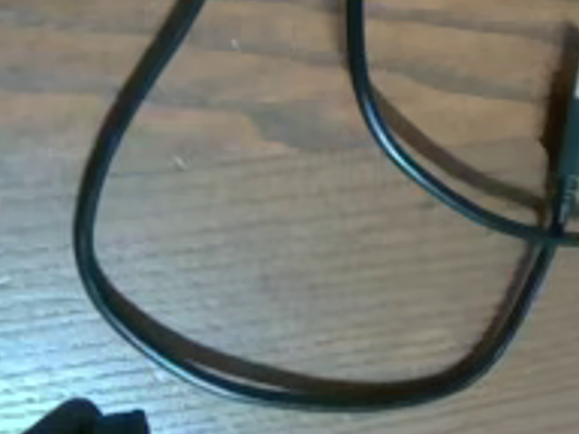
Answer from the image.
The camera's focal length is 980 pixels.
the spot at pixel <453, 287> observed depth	0.274 m.
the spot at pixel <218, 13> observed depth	0.238 m.
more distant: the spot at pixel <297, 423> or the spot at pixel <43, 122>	The spot at pixel <297, 423>.
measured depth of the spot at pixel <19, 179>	0.232 m.
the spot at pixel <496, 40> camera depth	0.263 m.
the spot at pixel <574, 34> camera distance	0.270 m.
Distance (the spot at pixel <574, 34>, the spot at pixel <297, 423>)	0.132 m.
